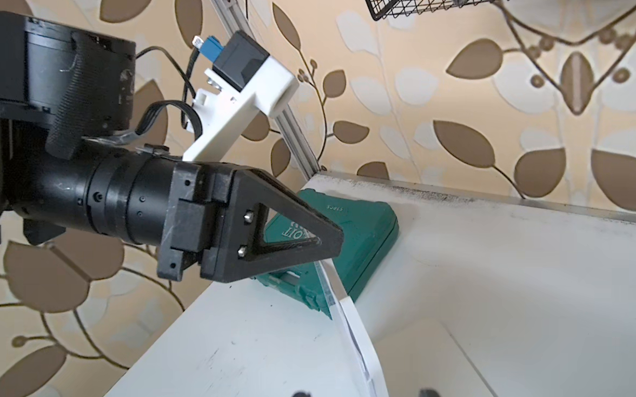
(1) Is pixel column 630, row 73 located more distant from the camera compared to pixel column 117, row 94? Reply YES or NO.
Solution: YES
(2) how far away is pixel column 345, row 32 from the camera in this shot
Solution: 60.1 centimetres
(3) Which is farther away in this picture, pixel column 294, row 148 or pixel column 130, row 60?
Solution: Pixel column 294, row 148
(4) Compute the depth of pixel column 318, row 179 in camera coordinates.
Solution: 86.7 centimetres
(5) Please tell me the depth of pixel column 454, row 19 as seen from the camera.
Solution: 46.3 centimetres
